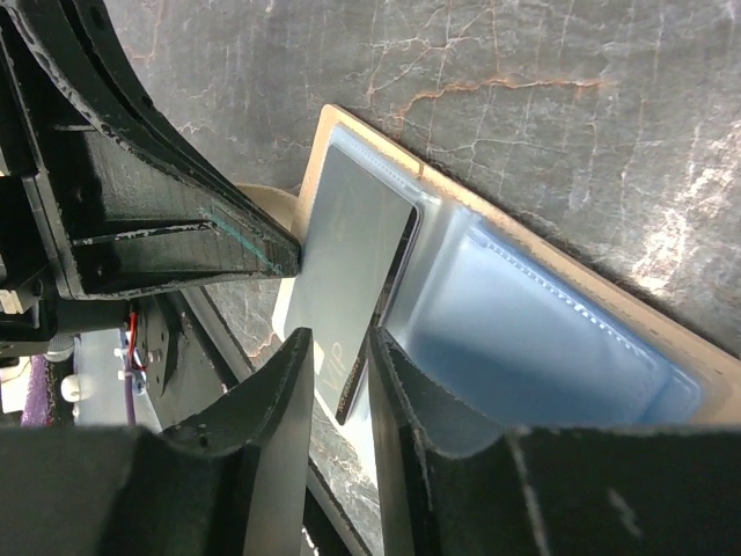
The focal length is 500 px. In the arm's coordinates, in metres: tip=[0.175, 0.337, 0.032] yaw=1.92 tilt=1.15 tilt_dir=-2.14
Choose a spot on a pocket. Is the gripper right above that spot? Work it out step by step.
Pocket: pixel (347, 261)
Going straight down, the gripper lands at: (400, 328)
Gap right in the image ~ -0.016 m
Gap up in the image ~ 0.022 m
Image right, in the arm's axes = (cos(yaw), sin(yaw)) = (cos(1.92), sin(1.92)) = (-0.342, 0.940)
Image up, in the arm's axes = (-sin(yaw), cos(yaw)) = (-0.940, -0.342)
Move = gap right * image right + gap up * image up = -0.016 * (-0.342, 0.940) + 0.022 * (-0.940, -0.342) = (-0.015, -0.023) m
Goal = tip + move = (0.175, 0.337) + (-0.015, -0.023) = (0.160, 0.314) m
Length of the move = sqrt((-0.015)**2 + (-0.023)**2) = 0.027 m
Lined up (within 0.02 m)? 0.027 >= 0.02, so no
